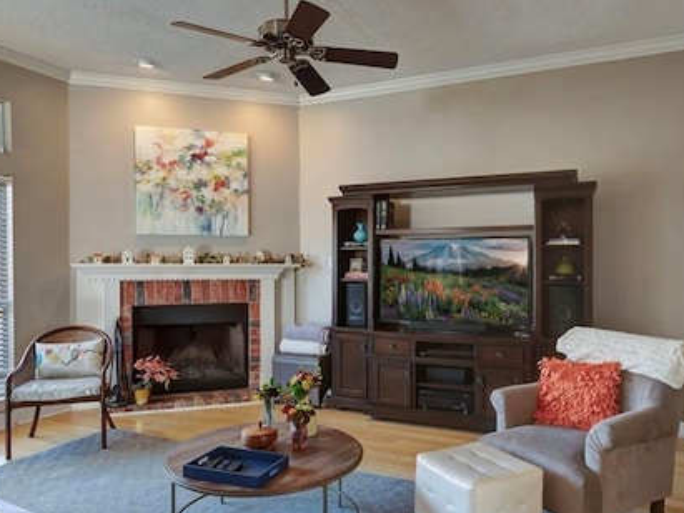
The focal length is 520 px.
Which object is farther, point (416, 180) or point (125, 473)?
point (416, 180)

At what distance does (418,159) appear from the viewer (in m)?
4.99

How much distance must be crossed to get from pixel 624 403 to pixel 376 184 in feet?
9.19

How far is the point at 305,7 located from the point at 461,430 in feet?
10.6

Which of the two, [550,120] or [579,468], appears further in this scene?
[550,120]

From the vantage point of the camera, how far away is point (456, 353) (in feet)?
13.8

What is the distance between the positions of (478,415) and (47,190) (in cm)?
425

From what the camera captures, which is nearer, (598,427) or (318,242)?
(598,427)

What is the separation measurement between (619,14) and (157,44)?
3.46 meters

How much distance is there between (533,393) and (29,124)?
4.65 metres

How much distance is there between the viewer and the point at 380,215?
186 inches

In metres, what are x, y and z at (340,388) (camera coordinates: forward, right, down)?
(4.69, -0.01, 1.22)

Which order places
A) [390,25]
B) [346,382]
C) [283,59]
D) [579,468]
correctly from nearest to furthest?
[579,468] → [283,59] → [390,25] → [346,382]

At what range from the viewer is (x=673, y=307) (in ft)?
12.9

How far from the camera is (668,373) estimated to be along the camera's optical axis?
2.54 meters

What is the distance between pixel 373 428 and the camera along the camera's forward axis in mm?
4227

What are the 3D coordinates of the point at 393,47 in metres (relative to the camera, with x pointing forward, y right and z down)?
(4.26, 0.42, -1.67)

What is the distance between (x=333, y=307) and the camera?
482cm

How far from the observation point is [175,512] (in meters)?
2.58

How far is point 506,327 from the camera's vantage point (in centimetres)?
427

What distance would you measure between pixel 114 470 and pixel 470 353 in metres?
2.73

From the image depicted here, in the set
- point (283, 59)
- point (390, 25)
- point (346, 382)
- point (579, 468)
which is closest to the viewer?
point (579, 468)

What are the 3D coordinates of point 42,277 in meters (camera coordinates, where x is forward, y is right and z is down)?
(4.77, -2.68, 0.20)
